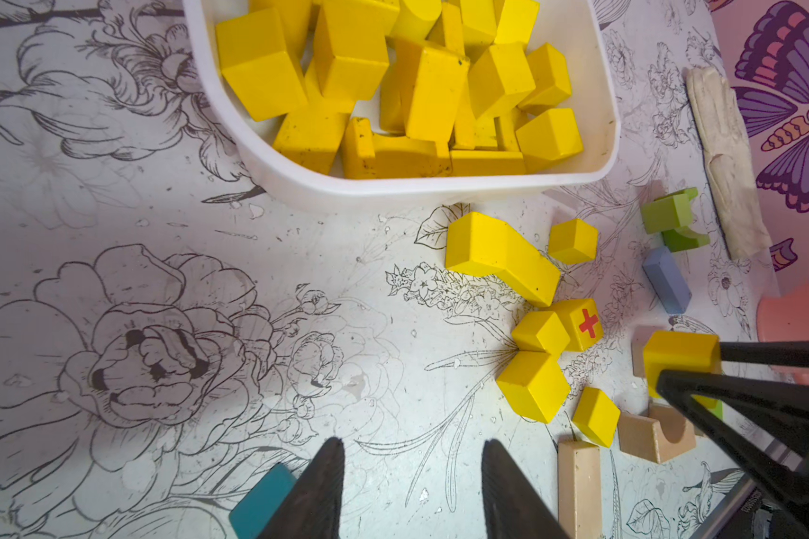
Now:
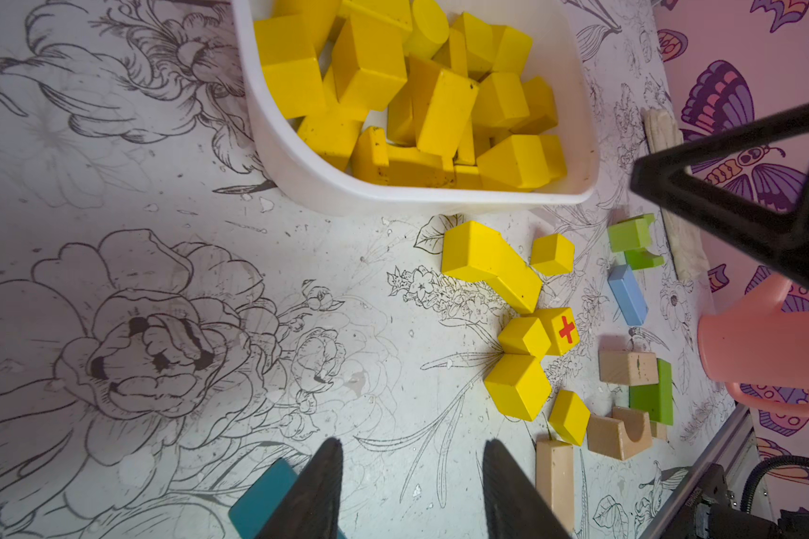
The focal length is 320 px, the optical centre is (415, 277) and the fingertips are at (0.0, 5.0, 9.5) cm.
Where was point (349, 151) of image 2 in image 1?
[336, 145]
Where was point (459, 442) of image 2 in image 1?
[469, 444]
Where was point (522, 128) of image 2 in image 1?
[531, 103]
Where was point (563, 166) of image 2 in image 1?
[579, 141]
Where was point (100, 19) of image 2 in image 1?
[85, 43]
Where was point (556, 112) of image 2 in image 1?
[570, 82]
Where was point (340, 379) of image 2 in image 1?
[338, 383]
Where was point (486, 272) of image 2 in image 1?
[491, 266]
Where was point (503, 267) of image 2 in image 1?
[512, 259]
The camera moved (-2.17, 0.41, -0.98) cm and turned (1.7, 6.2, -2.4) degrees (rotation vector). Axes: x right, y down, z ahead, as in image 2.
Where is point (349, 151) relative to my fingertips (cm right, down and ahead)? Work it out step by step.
Same point in image 1: (336, 145)
Lens distortion: small
Corrected for the turn = (336, 145) rotated by (-1.7, -6.2, 2.4) degrees = (305, 148)
Disparity in x = 305 - 349 = -44 px
Pixels from centre = 305 - 415 = -110 px
Depth = (focal length * move right - pixels from centre * move ahead) / disparity = (320 * (-2.17) - (-110) * (-0.98)) / (-44) = (-694.4 - 107.8) / (-44) = -802.2 / (-44) = 18.2 cm
Right of the camera ≈ -3.8 cm
Down from the camera ≈ -6.7 cm
From the fingertips = (right, down, depth) - fingertips = (-3.8, -6.7, 18.2) - (0.0, 5.0, 9.5) = (-3.8, -11.7, 8.7) cm
Would closing now pinch that exact spot? no
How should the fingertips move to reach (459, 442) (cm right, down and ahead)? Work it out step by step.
Same point in image 1: (469, 444)
Lens distortion: small
Corrected for the turn = (469, 444) rotated by (-1.7, -6.2, 2.4) degrees = (427, 456)
Disparity in x = 427 - 459 = -32 px
Pixels from centre = 427 - 415 = 12 px
Depth = (focal length * move right - pixels from centre * move ahead) / disparity = (320 * (-2.17) - 12 * (-0.98)) / (-32) = (-694.4 - (-11.76)) / (-32) = -682.64 / (-32) = 21.3 cm
Right of the camera ≈ 2.9 cm
Down from the camera ≈ 10.4 cm
From the fingertips = (right, down, depth) - fingertips = (2.9, 10.4, 21.3) - (0.0, 5.0, 9.5) = (2.9, 5.4, 11.8) cm
Would closing now pinch that exact spot? no
